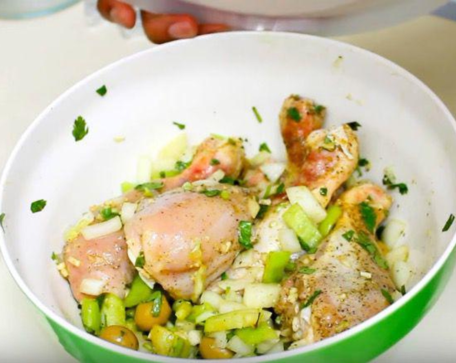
<question>What distance is the diced green pepper at (232, 320) from the camera at in millimeters?</question>
<answer>About 656 mm</answer>
<question>how far is the chopped white onion at (102, 228) from the diced green pepper at (232, 320) in real life
(Unit: millimeters)</question>
<answer>About 114 mm</answer>
<question>Width of the chopped white onion at (102, 228) please. (Unit: millimeters)</question>
<answer>About 9 mm</answer>
<question>To pick up the diced green pepper at (232, 320), how wide is it across in millimeters?</question>
<answer>About 11 mm</answer>
<question>What is the longest dimension of the green olive at (120, 336) in millimeters?</question>
<answer>About 24 mm</answer>
<question>What's the biggest dimension of the chopped white onion at (102, 228) in millimeters?</question>
<answer>About 27 mm</answer>
